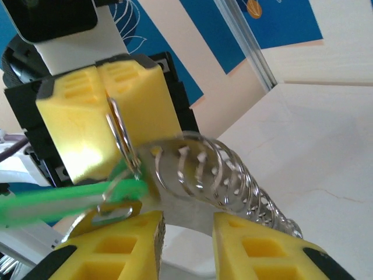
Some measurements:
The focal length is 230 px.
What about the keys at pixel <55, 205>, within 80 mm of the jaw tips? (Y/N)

Y

